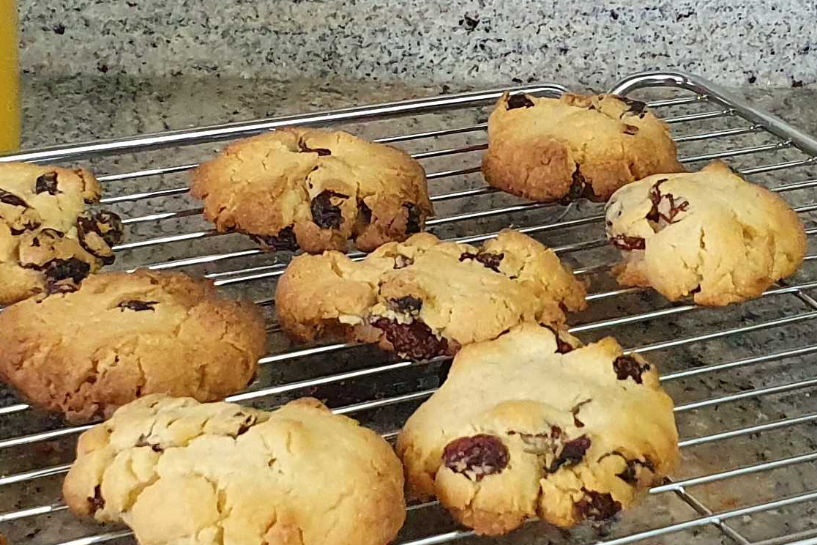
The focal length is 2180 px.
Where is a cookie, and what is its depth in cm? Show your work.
Location: (241, 483)
Edges: (72, 467), (401, 499)
Apparent span = sqrt((401 - 72)**2 + (499 - 467)**2) = 331 px
Physical span ~ 7.1 cm
Depth = focal length * physical span / apparent span = 2180 * 7.1 / 331 = 46.8 cm
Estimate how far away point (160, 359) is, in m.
0.508
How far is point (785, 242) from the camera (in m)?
0.555
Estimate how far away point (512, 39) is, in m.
0.714
